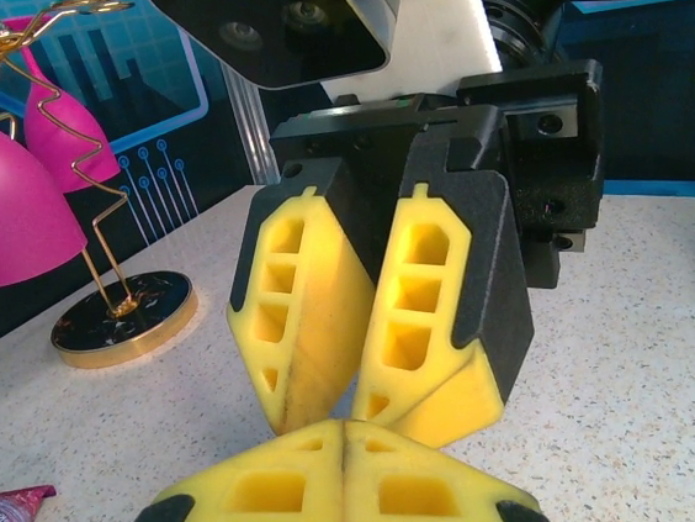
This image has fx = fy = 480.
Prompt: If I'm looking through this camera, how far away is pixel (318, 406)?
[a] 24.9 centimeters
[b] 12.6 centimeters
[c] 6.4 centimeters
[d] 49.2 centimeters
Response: b

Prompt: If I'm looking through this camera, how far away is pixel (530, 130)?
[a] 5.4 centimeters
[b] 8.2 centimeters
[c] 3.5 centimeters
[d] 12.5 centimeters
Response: d

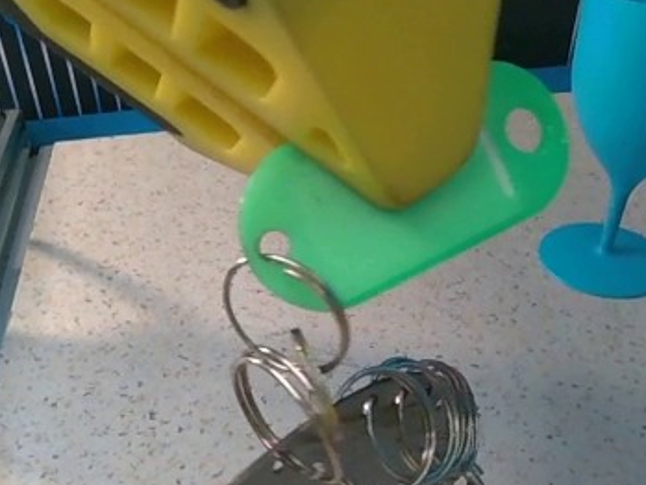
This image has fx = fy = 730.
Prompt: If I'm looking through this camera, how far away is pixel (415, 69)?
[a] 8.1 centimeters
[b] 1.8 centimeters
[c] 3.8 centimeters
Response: a

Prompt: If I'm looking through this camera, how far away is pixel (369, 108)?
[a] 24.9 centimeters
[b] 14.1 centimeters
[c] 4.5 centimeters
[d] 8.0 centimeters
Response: d

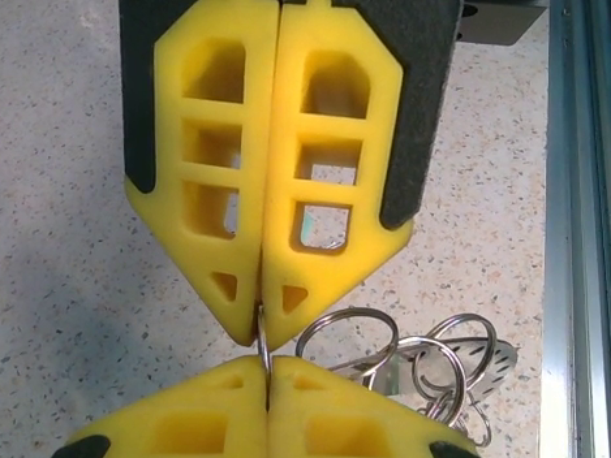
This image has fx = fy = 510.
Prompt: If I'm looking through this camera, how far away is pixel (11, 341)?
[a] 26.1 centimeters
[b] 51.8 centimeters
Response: a

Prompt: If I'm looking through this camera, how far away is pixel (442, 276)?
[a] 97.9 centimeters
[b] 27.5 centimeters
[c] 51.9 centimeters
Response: b

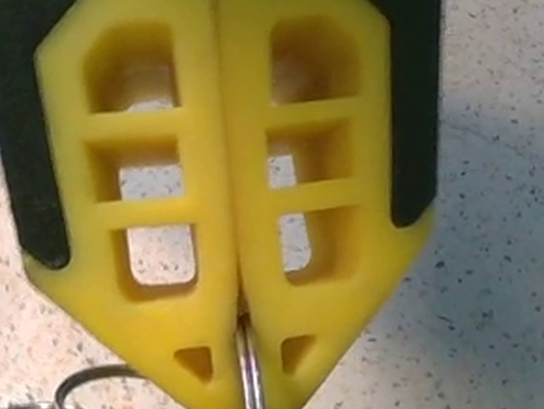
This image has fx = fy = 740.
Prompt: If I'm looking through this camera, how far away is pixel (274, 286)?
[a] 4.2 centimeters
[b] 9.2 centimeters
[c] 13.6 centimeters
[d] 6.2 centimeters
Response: b

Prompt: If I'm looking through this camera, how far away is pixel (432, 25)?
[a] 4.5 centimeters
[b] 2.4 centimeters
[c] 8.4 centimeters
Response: c

